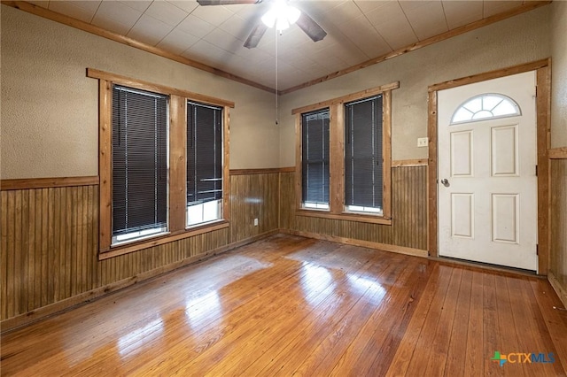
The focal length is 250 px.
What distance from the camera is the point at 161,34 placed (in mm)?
2781

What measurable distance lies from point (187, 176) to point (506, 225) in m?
3.85

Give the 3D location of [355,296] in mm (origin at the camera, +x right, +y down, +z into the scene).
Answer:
(674, 1013, 2344)

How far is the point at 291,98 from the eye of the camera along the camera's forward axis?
186 inches

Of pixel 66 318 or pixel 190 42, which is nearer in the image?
pixel 66 318

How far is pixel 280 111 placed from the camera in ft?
15.9

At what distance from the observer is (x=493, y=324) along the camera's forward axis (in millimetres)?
1867

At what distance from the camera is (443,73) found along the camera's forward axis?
123 inches

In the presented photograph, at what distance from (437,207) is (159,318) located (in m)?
3.30

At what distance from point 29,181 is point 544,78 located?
194 inches

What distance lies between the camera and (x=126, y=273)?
2.75 metres

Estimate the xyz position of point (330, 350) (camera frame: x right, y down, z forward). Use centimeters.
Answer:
(30, 106, 163)

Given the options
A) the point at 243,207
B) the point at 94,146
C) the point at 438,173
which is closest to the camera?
the point at 94,146

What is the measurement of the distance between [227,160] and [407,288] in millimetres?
2897

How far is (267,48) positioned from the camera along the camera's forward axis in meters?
3.21

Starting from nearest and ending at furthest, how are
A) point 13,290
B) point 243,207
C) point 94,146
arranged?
1. point 13,290
2. point 94,146
3. point 243,207

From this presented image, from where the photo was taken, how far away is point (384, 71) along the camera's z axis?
11.7ft

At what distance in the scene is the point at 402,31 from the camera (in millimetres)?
2938

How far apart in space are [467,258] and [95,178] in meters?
4.24

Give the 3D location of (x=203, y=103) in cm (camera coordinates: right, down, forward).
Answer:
(-114, -120, 357)

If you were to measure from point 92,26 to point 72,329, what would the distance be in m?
2.78

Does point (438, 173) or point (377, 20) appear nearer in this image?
point (377, 20)

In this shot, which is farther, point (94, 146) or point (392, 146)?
point (392, 146)
